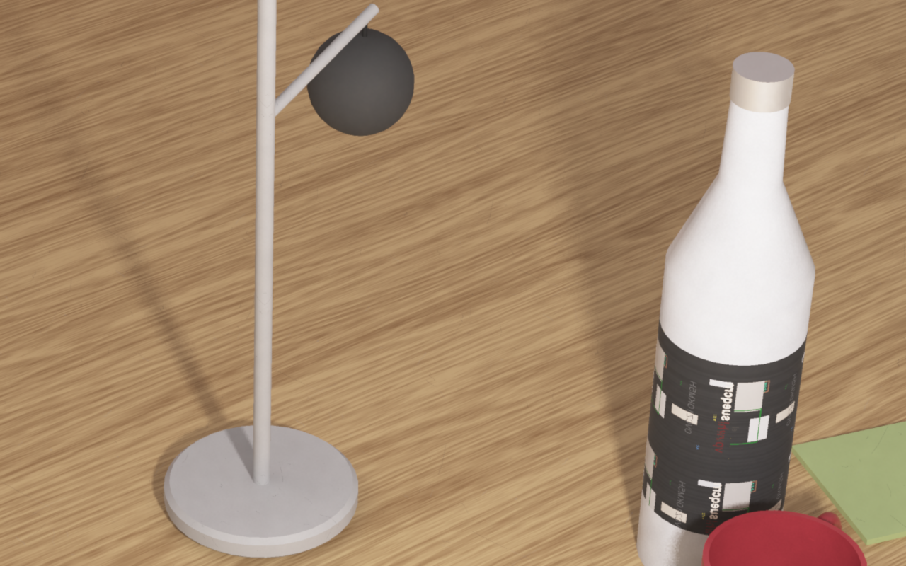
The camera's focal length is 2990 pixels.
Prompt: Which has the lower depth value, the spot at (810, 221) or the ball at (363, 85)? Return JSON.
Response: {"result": "ball at (363, 85)"}

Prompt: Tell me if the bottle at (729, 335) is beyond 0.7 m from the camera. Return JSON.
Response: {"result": true}

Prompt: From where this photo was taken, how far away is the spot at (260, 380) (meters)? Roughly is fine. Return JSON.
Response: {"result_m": 1.6}

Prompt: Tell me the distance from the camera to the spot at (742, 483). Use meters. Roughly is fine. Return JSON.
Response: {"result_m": 1.5}

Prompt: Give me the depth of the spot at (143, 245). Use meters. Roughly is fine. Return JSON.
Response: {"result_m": 1.8}

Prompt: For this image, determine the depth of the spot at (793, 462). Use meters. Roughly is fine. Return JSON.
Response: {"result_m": 1.7}

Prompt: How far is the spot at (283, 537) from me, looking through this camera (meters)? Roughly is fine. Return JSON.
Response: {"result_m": 1.6}

